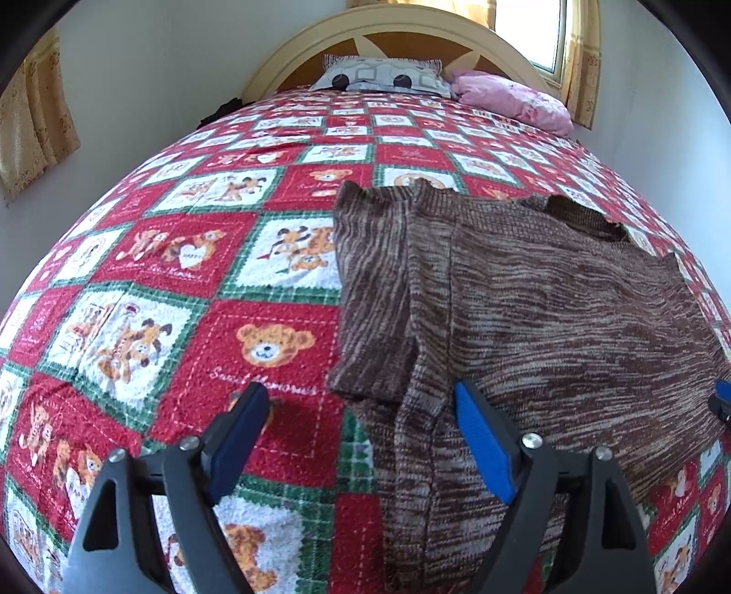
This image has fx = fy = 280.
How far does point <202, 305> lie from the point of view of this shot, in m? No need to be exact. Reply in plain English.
Point <202, 305> lies at roughly 0.16m from the camera.
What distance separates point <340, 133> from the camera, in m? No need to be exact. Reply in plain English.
From the look of it, point <340, 133> is 0.41m from the camera.
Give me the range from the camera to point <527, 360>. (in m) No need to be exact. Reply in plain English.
Point <527, 360> sits 0.11m from the camera.
